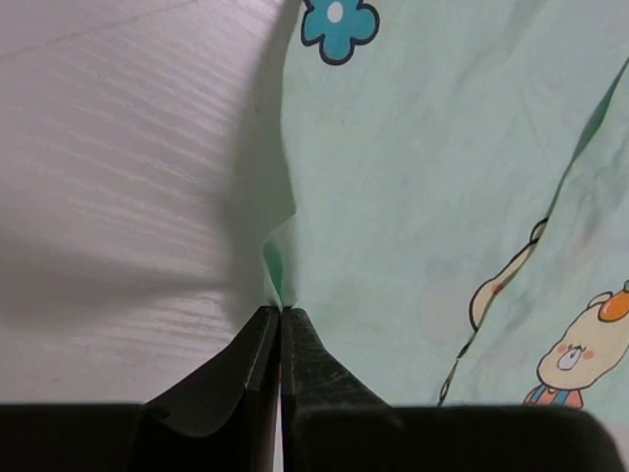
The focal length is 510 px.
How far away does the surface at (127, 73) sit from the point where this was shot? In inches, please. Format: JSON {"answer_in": 4.6}
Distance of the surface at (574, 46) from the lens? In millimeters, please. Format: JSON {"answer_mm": 184}
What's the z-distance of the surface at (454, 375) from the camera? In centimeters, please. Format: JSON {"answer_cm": 23.7}
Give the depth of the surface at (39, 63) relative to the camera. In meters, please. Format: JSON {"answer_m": 0.108}
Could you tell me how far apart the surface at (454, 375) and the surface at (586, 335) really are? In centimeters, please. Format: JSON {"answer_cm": 8.5}
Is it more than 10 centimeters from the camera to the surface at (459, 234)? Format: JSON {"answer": true}
